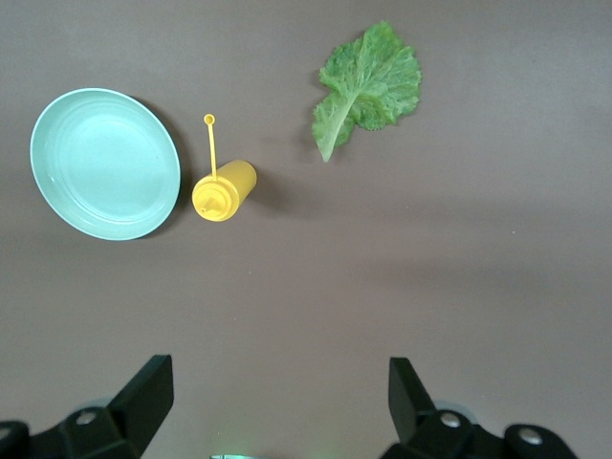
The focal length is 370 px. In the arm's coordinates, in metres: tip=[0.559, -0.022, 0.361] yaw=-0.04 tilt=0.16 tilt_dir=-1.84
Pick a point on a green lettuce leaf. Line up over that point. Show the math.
Green lettuce leaf: at (370, 74)
Spot straight below the gripper: (307, 204)
Error right in the picture: about 0.077 m
Error up in the picture: about 0.164 m
Picture right, in the arm's axes = (cos(yaw), sin(yaw)) = (cos(-0.04), sin(-0.04)) = (0.999, -0.040)
Picture up, in the arm's axes = (-sin(yaw), cos(yaw)) = (0.040, 0.999)
Move = error right * picture right + error up * picture up = 0.077 * (0.999, -0.040) + 0.164 * (0.040, 0.999) = (0.083, 0.161) m
Target = tip + move = (0.559, -0.022) + (0.083, 0.161) = (0.642, 0.139) m
Distance to move = sqrt(0.083^2 + 0.161^2) = 0.181 m
Lined up to begin with (within 0.02 m)? 0.181 >= 0.02, so no
